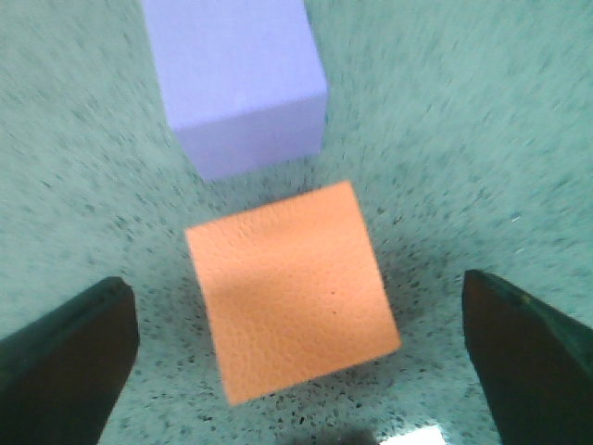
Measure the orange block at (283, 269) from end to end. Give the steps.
Physical span: about 6.0 cm
Edge pixels: (264, 206), (316, 376)
Span in pixels = sqrt((316 - 264)^2 + (376 - 206)^2) = 178 px
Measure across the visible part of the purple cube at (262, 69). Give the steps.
Physical span: about 6.3 cm
Edge pixels: (162, 93), (318, 57)
Span in pixels = sqrt((318 - 162)^2 + (93 - 57)^2) = 160 px
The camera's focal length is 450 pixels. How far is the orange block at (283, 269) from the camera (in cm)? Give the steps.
Depth = focal length * physical span / span in pixels = 450 * 6.0 / 178 = 15.2 cm
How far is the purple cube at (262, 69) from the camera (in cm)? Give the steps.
Depth = focal length * physical span / span in pixels = 450 * 6.3 / 160 = 17.7 cm
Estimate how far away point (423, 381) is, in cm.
20.4
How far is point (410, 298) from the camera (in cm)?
21.5
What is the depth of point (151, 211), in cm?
22.8
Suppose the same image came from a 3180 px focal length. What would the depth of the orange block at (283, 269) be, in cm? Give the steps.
Depth = focal length * physical span / span in pixels = 3180 * 6.0 / 178 = 107.2 cm
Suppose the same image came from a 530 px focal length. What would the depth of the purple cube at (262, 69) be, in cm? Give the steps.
Depth = focal length * physical span / span in pixels = 530 * 6.3 / 160 = 20.9 cm
